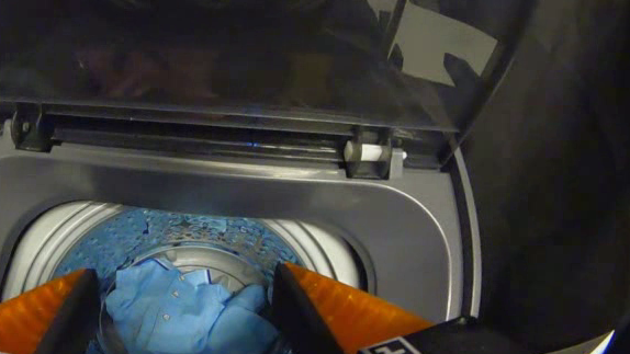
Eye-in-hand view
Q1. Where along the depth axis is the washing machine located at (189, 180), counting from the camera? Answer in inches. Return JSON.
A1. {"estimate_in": 8.8}

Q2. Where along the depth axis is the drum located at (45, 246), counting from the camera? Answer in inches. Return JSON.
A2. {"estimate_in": 8.7}

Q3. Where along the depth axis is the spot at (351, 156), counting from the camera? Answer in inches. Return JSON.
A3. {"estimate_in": 9.5}

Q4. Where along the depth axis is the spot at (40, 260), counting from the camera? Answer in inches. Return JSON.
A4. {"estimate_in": 8.5}

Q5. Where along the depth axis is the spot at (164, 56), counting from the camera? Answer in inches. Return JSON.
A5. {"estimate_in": 6.4}

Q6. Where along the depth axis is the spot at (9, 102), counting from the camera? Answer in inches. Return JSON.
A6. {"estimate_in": 6.6}

